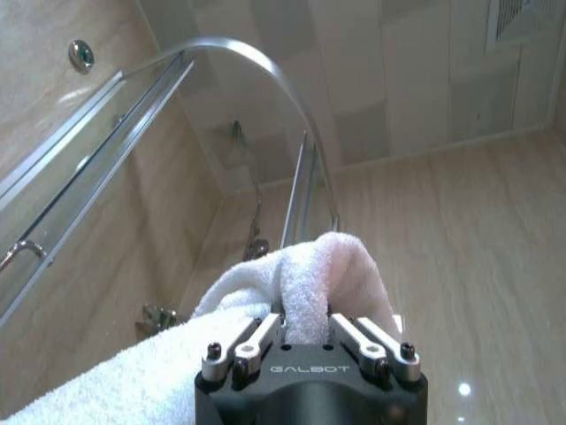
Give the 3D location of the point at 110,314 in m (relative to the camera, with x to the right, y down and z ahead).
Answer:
(-0.757, 0.314, 1.230)

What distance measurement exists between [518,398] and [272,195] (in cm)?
144.6

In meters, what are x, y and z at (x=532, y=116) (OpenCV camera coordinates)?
(1.303, -0.399, 1.508)

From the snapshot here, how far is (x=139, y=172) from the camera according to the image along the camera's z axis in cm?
147.5

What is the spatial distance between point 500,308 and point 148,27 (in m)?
1.966

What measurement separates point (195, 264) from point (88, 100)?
0.851 metres

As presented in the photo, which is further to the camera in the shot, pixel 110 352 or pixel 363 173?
pixel 363 173

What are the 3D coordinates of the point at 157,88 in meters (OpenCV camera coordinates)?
(-0.489, -0.370, 1.093)

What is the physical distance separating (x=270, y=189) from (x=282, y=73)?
32.11 inches

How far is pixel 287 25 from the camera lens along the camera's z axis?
1470 millimetres

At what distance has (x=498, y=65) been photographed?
1408 mm

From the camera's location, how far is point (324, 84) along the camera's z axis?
1.598 metres

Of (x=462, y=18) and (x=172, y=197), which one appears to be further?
(x=172, y=197)

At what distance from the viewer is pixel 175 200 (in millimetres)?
1697

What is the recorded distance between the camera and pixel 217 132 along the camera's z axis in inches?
62.21

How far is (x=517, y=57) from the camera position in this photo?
1380 millimetres

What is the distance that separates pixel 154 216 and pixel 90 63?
597 mm

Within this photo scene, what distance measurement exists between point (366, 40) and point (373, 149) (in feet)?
1.598

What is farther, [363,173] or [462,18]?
[363,173]

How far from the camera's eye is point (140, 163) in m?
1.487

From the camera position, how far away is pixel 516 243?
1216mm
